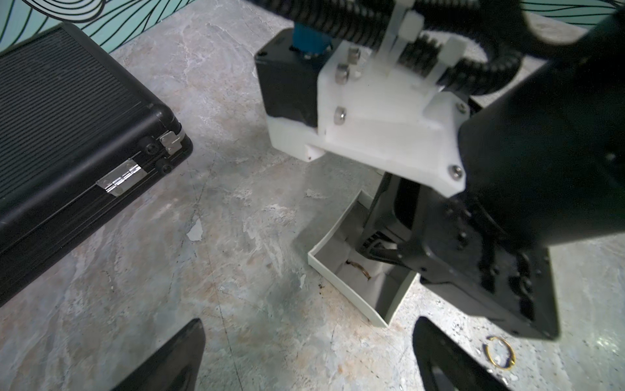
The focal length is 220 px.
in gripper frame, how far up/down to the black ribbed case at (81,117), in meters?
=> 0.061 up
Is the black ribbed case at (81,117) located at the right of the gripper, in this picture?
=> nope
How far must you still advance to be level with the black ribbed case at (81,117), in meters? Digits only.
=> 0.141
